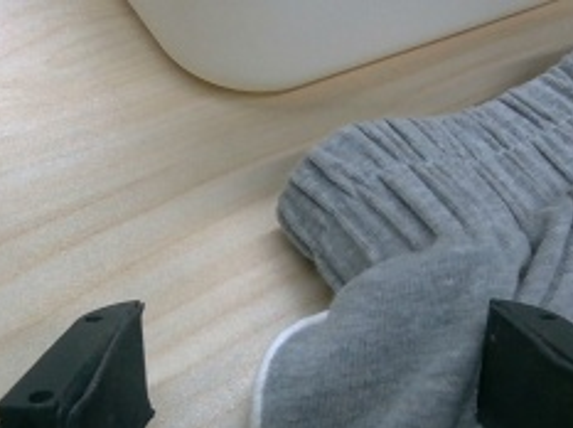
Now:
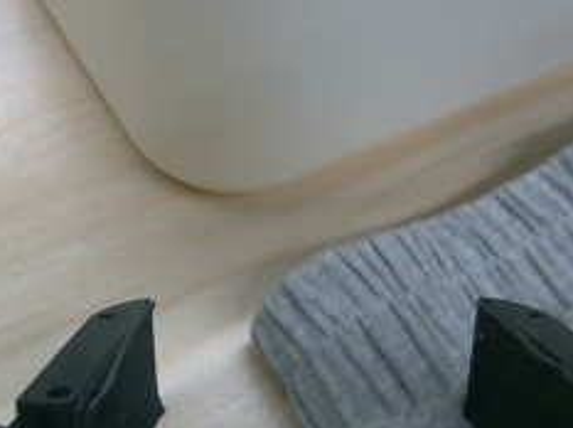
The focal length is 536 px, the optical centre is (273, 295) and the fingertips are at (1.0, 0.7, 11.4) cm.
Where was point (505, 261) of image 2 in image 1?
[514, 152]
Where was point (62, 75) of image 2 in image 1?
out of view
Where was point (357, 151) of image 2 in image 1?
[371, 54]
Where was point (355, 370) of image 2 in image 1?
[379, 221]
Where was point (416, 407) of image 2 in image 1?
[438, 241]
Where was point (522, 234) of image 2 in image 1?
[529, 129]
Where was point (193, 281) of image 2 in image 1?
[216, 167]
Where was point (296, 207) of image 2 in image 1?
[314, 108]
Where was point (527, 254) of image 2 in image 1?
[535, 146]
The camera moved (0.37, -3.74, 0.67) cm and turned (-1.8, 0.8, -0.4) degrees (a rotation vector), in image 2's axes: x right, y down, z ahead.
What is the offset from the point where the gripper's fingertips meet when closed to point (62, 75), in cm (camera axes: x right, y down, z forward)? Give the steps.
Match in image 1: out of view, so can't triangulate
Estimated depth ≈ 17.0 cm
Right of the camera = (x - centre x) · depth / focal length = (62 - 273) · 17.0 / 536 = -6.7 cm
Down from the camera = (y - centre y) · depth / focal length = (75 - 295) · 17.0 / 536 = -7.0 cm
Offset = (right, down, depth) - fingertips = (-6.7, -7.0, 17.0) - (1.0, 0.7, 11.4) = (-7.7, -7.7, 5.6) cm
Between the fingers? no
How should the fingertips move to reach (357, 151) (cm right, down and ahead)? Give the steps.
Match in image 1: (371, 54)
Lens distortion: small
Without the rotation = (371, 54) rotated by (1.8, -0.8, 0.4) degrees = (366, 35)
Shift in y = 35 - 151 = -116 px
Pixels from centre = 35 - 295 = -260 px
Depth = (focal length · move down - pixels from centre · move ahead) / shift = (536 · (-3.74) - (-260) · 0.67) / (-116) = (-2004.64 - (-174.2)) / (-116) = -1830.44 / (-116) = 15.8 cm
Right of the camera = (x - centre x) · depth / focal length = (357 - 273) · 15.8 / 536 = 2.5 cm
Down from the camera = (y - centre y) · depth / focal length = (151 - 295) · 15.8 / 536 = -4.2 cm
Offset = (right, down, depth) - fingertips = (2.5, -4.2, 15.8) - (1.0, 0.7, 11.4) = (1.5, -4.9, 4.4) cm
Between the fingers? no
